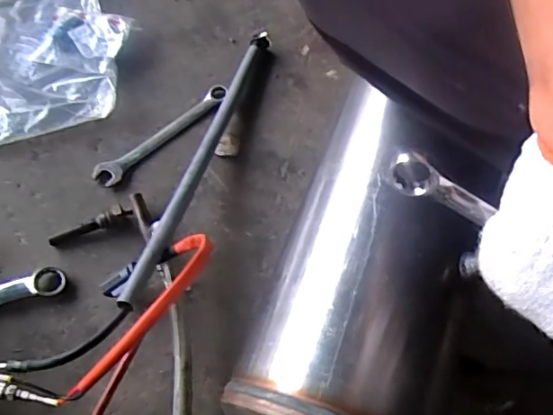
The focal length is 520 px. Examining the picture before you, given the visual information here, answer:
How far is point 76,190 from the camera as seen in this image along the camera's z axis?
560 mm

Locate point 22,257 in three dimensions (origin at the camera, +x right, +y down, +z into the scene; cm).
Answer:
(-26.3, 5.2, 52.3)

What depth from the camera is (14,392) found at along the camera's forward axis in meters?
0.421

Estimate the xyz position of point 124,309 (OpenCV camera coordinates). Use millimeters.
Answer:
(-129, 86, 431)

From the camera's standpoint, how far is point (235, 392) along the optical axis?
0.333 m

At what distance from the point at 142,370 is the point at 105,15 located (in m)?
0.450

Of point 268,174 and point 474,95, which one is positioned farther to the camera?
point 268,174

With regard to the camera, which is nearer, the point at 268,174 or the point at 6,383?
the point at 6,383

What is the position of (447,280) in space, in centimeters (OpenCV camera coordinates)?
(12.2, 5.3, 37.8)

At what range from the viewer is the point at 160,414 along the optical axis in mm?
471

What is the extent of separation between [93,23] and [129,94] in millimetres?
123

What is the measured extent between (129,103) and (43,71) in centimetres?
12.4

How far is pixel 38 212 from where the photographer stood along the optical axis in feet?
1.787

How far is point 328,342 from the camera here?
317 millimetres

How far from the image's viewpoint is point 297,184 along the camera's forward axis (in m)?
0.587

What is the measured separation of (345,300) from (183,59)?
17.73 inches

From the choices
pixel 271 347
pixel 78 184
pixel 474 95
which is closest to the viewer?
pixel 474 95

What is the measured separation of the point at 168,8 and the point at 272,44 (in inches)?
6.20

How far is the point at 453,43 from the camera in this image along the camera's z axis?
0.283 meters

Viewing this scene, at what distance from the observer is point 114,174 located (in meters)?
0.566

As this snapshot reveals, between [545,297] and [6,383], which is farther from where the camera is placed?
[6,383]

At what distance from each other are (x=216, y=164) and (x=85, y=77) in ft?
0.658

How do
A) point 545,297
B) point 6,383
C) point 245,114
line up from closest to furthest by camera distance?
point 545,297, point 6,383, point 245,114
